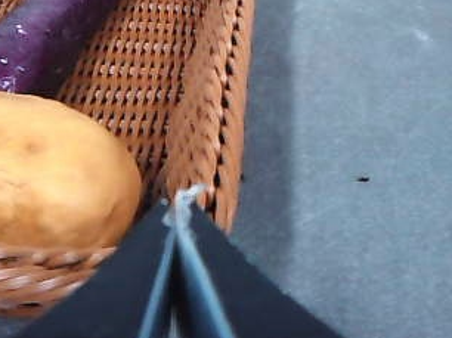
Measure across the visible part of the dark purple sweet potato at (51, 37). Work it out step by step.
Real size ≈ 3.9 cm
Endpoints: (13, 9), (79, 57)
Apparent size = sqrt((79 - 13)^2 + (57 - 9)^2) = 82 px
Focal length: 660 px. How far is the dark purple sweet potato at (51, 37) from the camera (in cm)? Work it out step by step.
Depth = focal length * real size / apparent size = 660 * 3.9 / 82 = 31.4 cm
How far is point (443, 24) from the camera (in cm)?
37.8
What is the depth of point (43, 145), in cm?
21.2
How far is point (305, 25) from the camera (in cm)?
38.6
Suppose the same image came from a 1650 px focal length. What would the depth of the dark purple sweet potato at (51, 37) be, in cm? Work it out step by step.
Depth = focal length * real size / apparent size = 1650 * 3.9 / 82 = 78.5 cm
